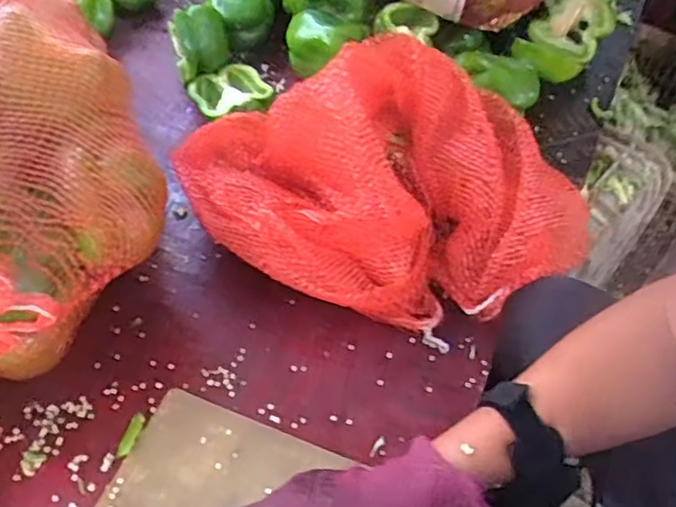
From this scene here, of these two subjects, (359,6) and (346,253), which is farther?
(359,6)

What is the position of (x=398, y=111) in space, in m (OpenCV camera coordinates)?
(0.056, -0.133, 0.578)

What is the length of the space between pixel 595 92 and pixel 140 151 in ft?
1.974

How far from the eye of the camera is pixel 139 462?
484 mm

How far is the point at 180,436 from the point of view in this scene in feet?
1.630

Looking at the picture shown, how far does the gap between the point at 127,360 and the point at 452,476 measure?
0.304 metres

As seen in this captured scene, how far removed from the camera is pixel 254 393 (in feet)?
1.721

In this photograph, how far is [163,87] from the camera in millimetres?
781

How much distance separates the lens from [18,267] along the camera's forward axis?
1.321 ft

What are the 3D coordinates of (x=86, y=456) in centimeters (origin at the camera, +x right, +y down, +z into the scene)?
(-19.8, 16.0, 48.4)

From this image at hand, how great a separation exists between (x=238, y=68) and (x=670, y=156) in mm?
666

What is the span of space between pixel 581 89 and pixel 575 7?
11.4cm

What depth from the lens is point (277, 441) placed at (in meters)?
0.497

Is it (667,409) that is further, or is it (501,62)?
(501,62)

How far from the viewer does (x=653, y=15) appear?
3.301 feet

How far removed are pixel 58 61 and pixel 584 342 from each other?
42.3 cm

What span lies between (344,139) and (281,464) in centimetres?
26.9

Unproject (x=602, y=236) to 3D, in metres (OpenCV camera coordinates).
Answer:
(0.299, -0.019, 0.697)

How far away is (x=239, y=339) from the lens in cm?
55.5

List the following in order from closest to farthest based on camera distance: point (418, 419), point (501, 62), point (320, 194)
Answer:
1. point (418, 419)
2. point (320, 194)
3. point (501, 62)

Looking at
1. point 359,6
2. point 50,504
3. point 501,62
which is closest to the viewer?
point 50,504

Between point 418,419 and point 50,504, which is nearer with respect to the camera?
point 50,504

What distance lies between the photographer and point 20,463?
1.568 feet
